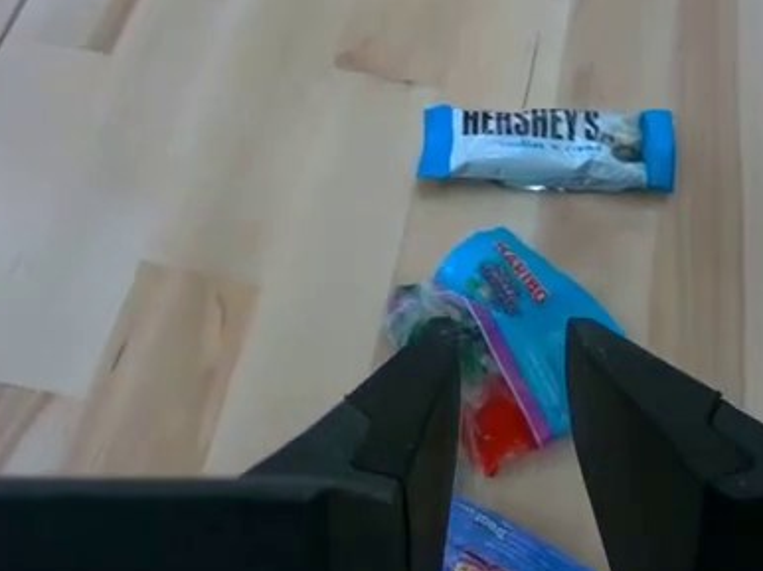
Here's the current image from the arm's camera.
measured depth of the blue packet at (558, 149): 23.2 cm
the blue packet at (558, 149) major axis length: 9.4 cm
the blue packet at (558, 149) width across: 3.0 cm
